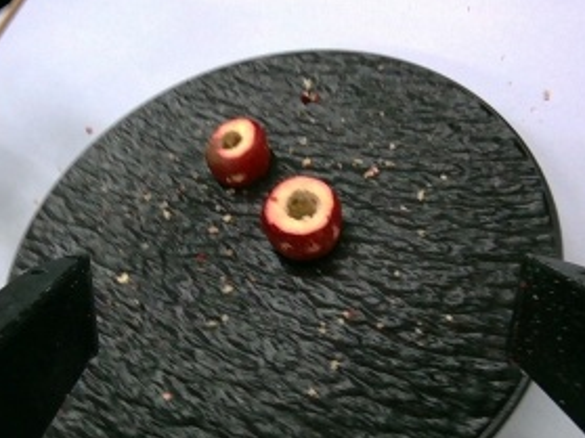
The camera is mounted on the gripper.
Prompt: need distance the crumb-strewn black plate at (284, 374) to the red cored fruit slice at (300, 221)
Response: The distance is about 2.1 in.

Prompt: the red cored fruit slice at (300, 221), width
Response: It's about 1.1 in across.

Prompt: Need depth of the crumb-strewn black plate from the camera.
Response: About 5.9 in.

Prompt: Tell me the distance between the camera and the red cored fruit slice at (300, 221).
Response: Around 6.4 in.

